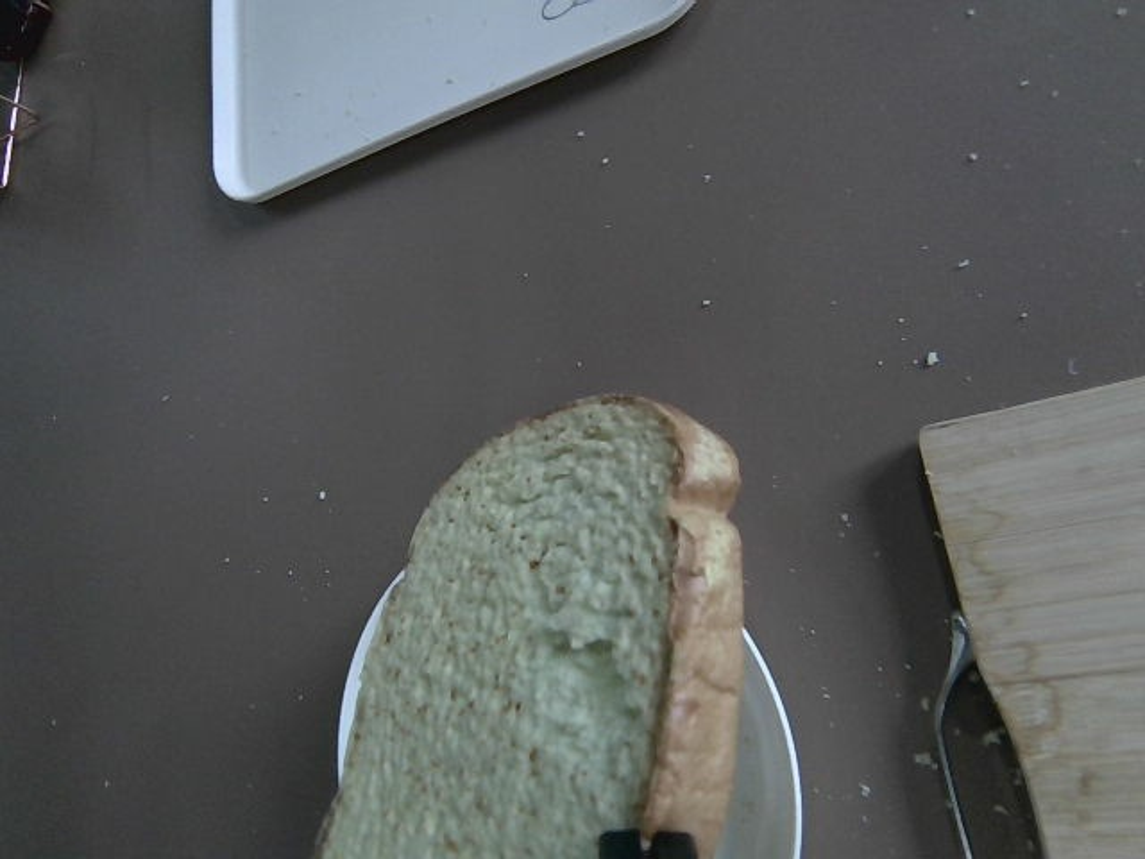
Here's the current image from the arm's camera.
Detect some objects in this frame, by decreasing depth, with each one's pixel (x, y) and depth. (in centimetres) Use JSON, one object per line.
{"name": "white plate", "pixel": [303, 90], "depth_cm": 47.7}
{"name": "white plate", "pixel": [764, 822], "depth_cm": 29.6}
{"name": "silver metal utensil", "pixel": [961, 652], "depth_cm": 27.2}
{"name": "wooden cutting board", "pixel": [1040, 507], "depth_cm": 26.4}

